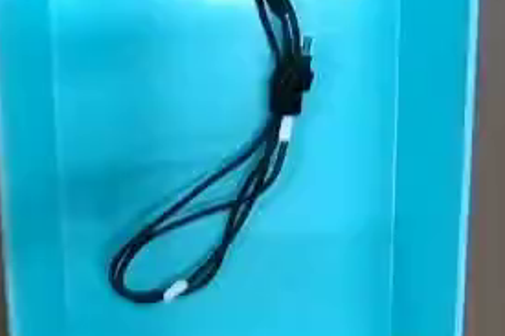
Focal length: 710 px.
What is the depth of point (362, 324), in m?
0.485
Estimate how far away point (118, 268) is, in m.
0.468
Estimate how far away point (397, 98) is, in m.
0.460
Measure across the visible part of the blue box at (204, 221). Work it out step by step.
Actual size ≈ 24.2 cm
Edges: (3, 224), (466, 219)
Size in pixels = √((466 - 3)² + (224 - 219)²) = 463 px
